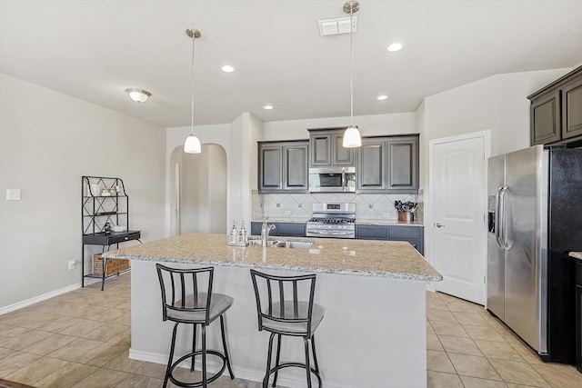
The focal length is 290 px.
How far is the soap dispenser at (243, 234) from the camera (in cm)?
238.9
